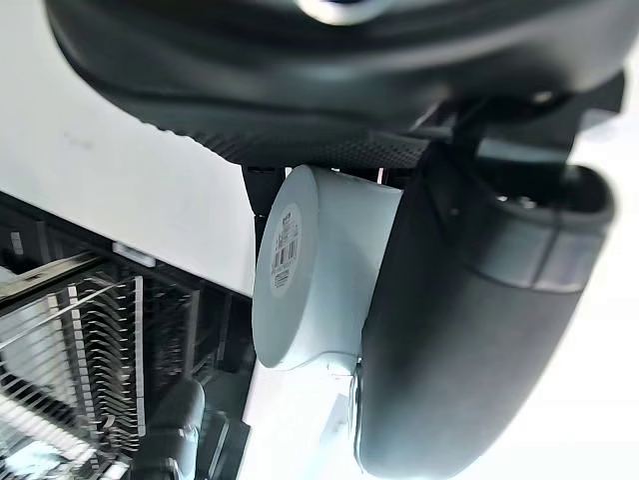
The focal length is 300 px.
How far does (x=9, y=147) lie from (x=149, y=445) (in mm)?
485

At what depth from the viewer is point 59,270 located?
408 mm

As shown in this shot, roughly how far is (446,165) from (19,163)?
1.760 ft

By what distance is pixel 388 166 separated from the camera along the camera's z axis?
0.301 ft

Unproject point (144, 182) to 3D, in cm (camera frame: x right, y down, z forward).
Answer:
(-20.8, -7.9, 32.8)

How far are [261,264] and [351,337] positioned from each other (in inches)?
1.93

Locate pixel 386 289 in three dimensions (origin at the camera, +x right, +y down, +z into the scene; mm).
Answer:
(11, 7, 62)

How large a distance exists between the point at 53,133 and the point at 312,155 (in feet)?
1.369

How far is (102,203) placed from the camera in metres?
0.358

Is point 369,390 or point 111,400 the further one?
point 111,400

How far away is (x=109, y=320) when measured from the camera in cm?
44.3

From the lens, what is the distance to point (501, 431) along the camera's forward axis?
0.199 feet

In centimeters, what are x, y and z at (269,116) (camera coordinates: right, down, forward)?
(-1.1, -2.3, 5.0)

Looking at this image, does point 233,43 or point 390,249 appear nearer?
point 233,43

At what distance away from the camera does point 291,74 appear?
42 millimetres

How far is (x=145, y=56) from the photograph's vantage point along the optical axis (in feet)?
0.139

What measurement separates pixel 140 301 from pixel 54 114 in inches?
9.57

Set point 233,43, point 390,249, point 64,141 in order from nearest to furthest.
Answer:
point 233,43, point 390,249, point 64,141

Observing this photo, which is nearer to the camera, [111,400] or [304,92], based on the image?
[304,92]

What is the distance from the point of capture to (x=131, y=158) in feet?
1.054

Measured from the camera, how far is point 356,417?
0.075m

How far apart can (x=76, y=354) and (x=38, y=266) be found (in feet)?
0.515

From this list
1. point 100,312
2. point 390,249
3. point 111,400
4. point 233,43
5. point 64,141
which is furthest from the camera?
point 111,400
